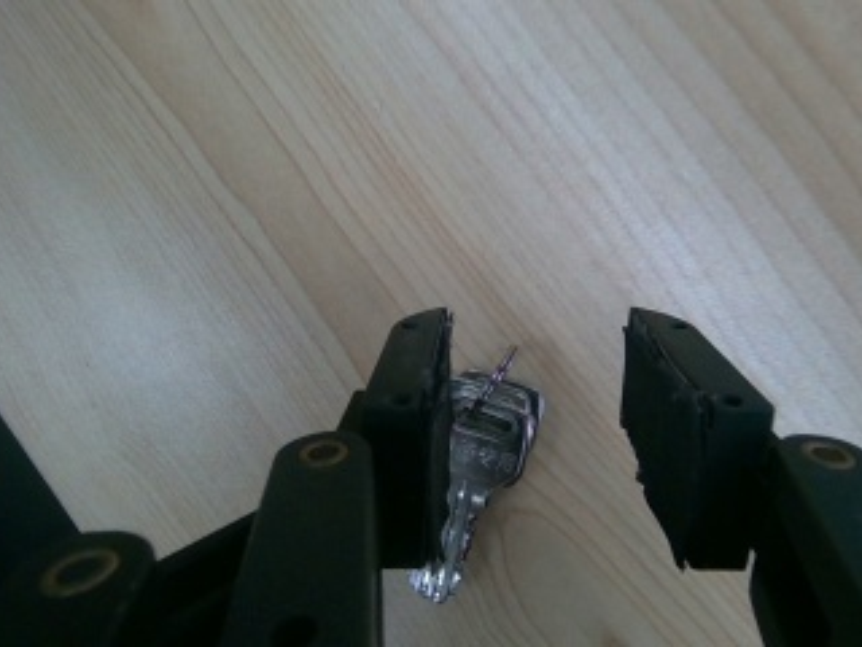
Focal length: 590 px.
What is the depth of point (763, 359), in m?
0.149
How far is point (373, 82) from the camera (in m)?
0.154
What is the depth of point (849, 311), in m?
0.148
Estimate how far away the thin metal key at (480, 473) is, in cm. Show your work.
Physical size ≈ 6.0 cm
Opposite edges: (456, 587), (505, 357)
Size in pixels = √((505 − 456)² + (587 − 357)²) = 235 px
Distance from the camera = focal length × physical size ÷ size in pixels = 590 × 6.0 ÷ 235 = 15.1 cm
